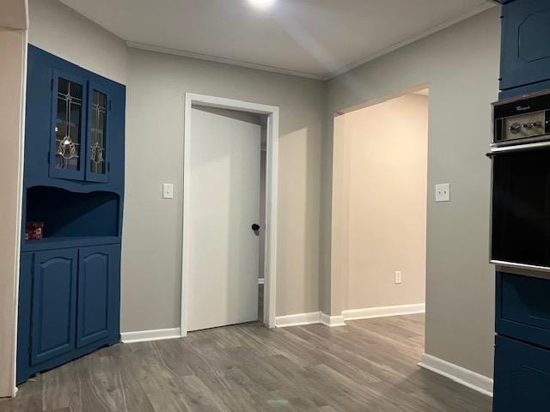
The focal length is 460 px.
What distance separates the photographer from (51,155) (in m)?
2.88

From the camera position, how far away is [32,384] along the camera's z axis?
2689mm

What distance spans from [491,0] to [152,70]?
2568 millimetres

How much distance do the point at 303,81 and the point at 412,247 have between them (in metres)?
2.11

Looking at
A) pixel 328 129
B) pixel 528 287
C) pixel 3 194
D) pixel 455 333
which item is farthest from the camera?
pixel 328 129

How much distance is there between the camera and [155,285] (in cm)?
368

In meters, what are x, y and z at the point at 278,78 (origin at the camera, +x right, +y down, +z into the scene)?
(0.04, -1.18, 4.24)

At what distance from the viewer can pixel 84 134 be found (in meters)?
3.17

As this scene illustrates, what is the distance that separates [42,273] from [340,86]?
293 centimetres

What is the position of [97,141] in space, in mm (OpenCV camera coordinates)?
(-1295, -474, 3334)

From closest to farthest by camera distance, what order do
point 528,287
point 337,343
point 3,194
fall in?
point 528,287 → point 3,194 → point 337,343

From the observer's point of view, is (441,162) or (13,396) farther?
(441,162)

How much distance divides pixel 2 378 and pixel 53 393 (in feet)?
0.92

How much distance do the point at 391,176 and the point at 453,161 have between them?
1815mm

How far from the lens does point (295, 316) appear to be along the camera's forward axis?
14.0 ft

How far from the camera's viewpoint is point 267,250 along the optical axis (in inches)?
165

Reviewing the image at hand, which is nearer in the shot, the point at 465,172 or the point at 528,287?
the point at 528,287

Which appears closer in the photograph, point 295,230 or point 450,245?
point 450,245

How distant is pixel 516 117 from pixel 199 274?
2858mm

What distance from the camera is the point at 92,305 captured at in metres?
3.26

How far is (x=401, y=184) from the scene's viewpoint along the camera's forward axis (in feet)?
16.0

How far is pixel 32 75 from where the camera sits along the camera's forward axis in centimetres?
276

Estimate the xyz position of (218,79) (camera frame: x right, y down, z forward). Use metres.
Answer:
(-0.49, -1.10, 3.95)
